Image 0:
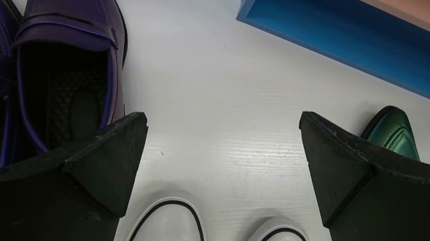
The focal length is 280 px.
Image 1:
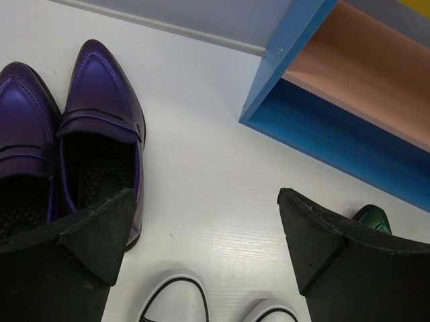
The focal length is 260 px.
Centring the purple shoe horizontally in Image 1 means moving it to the right.
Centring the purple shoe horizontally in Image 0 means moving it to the right.
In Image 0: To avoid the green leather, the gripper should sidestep left.
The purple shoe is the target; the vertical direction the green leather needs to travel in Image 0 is up.
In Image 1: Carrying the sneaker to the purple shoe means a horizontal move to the left in the frame.
